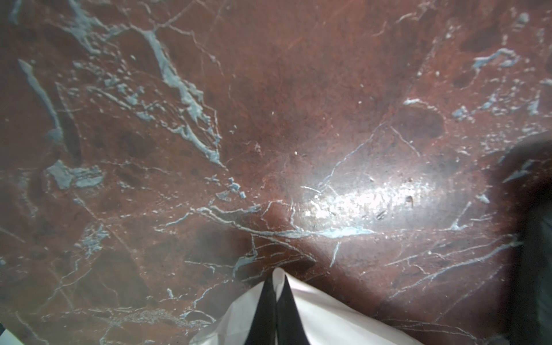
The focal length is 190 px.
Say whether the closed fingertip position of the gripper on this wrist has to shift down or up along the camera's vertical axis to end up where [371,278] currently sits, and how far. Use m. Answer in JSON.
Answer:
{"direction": "down", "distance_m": 0.024}

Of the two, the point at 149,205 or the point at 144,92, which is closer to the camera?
the point at 144,92

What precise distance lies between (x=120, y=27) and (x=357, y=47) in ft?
0.360

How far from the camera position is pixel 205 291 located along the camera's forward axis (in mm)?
148

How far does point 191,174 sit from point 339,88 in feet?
0.304

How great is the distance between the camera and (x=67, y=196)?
119 mm

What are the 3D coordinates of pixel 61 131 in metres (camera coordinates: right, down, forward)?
(-0.117, -0.021, 0.105)

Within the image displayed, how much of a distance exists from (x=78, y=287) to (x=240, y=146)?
0.168 metres

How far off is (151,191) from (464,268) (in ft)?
0.725

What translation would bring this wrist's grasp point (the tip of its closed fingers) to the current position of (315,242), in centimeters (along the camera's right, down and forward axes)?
(2.7, -0.5, 3.6)

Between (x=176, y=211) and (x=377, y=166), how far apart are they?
126mm

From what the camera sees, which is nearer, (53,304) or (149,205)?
(149,205)

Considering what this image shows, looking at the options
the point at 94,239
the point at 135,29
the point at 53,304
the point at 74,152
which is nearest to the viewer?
the point at 135,29

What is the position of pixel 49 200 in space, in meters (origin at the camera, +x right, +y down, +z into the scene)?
(-0.142, 0.017, 0.121)

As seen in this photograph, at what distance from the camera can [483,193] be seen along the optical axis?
0.118 metres

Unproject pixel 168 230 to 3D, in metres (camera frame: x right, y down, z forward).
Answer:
(-0.071, 0.037, 0.128)

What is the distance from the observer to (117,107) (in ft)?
0.329

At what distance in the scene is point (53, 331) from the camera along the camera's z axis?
0.547 ft

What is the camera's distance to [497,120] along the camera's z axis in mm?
102

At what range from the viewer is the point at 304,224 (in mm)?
126

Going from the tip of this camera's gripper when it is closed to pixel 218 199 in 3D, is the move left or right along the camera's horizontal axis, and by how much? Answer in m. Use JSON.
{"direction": "left", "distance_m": 0.036}

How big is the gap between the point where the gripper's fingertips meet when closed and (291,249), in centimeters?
4.0

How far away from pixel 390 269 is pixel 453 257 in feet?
0.141

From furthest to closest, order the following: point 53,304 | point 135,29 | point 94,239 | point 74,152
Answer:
point 53,304
point 94,239
point 74,152
point 135,29

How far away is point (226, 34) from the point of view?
0.089m

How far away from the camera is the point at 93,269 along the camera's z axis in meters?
0.141
